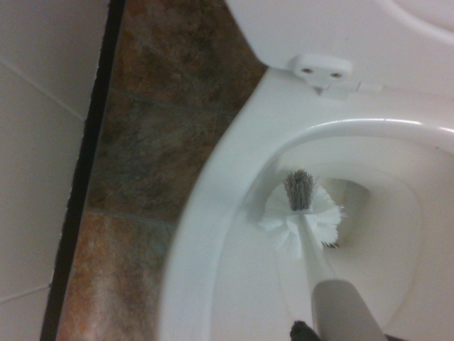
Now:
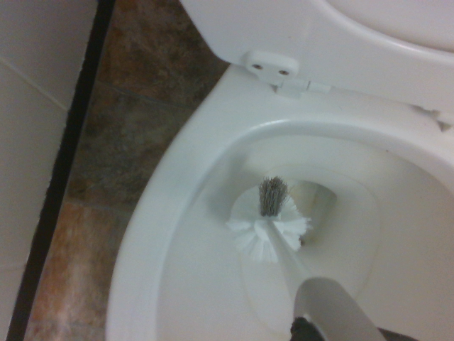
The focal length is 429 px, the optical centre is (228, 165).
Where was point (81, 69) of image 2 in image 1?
[95, 77]
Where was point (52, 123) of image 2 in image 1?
[71, 135]
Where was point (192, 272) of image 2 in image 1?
[233, 284]
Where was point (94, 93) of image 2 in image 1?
[108, 100]
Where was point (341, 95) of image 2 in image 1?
[387, 94]
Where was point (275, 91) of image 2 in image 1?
[319, 93]
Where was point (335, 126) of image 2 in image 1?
[381, 127]
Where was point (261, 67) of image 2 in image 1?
[311, 71]
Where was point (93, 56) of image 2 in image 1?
[106, 62]
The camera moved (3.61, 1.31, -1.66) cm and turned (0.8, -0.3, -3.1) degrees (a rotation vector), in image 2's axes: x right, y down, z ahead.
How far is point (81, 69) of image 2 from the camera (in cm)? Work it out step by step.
Same point in image 1: (95, 77)
Lens distortion: small
Corrected for the turn = (95, 77) rotated by (-0.8, 0.3, 3.1) degrees = (103, 76)
Disparity in x = 103 - 81 = 22 px
Pixels from centre = 103 - 228 = -125 px
Depth = (focal length * move right - pixels from centre * move ahead) / disparity = (429 * 3.61 - (-125) * (-1.66)) / 22 = (1548.69 - 207.5) / 22 = 1341.19 / 22 = 61.0 cm
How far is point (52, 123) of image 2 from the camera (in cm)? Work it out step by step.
Same point in image 1: (71, 135)
Lens distortion: small
Corrected for the turn = (71, 135) rotated by (-0.8, 0.3, 3.1) degrees = (75, 133)
Disparity in x = 75 - 52 = 23 px
Pixels from centre = 75 - 228 = -153 px
Depth = (focal length * move right - pixels from centre * move ahead) / disparity = (429 * 3.61 - (-153) * (-1.66)) / 23 = (1548.69 - 253.98) / 23 = 1294.71 / 23 = 56.3 cm
